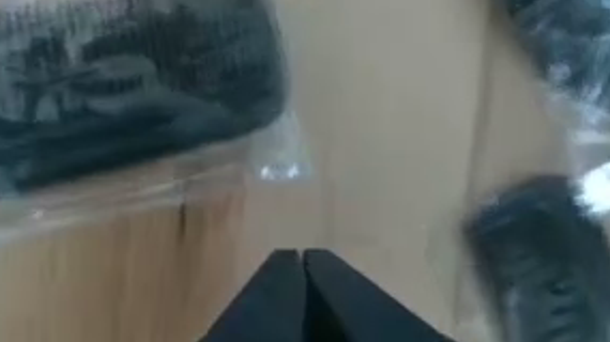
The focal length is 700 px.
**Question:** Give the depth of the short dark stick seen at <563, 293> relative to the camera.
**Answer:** 5.5 inches

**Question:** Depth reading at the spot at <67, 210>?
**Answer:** 4.4 inches

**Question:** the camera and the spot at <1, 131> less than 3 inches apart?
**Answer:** Nope

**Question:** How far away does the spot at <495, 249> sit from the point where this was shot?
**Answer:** 5.4 inches

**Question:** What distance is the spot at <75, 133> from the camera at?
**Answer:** 4.4 inches

